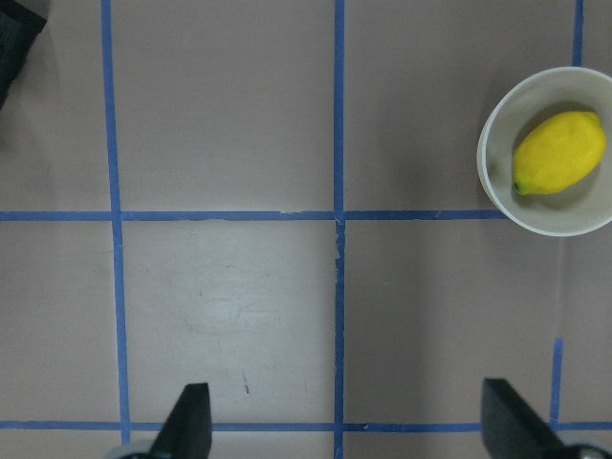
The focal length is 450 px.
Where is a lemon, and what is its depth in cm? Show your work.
Position in the image: (564, 148)
Endpoints: (540, 124), (573, 182)
Apparent size = sqrt((573 - 540)**2 + (182 - 124)**2) = 67 px
True size ~ 6.6 cm
Distance = focal length * true size / apparent size = 450 * 6.6 / 67 = 44.3 cm
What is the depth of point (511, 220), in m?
0.48
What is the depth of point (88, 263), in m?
0.49
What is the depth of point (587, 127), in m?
0.42
